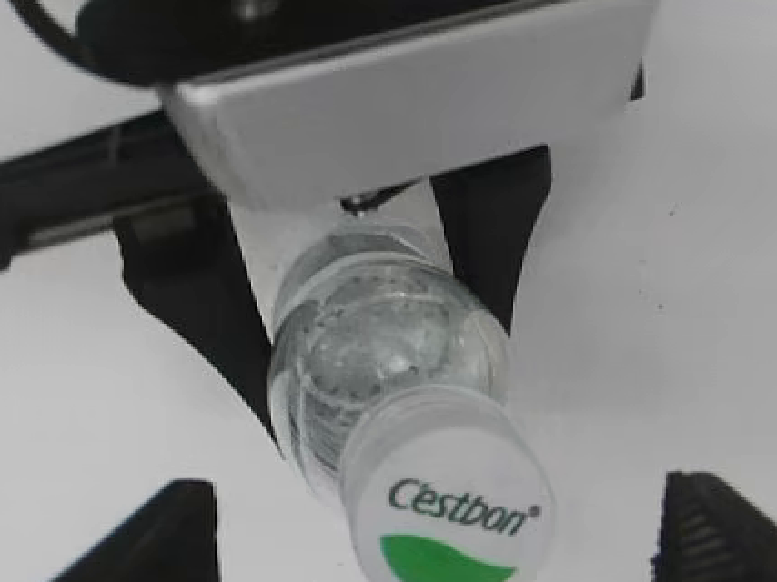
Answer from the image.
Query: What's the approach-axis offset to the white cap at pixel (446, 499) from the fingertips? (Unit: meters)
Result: Roughly 0.011 meters
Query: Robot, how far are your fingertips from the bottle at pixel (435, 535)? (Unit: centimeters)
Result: Roughly 1.2 centimeters
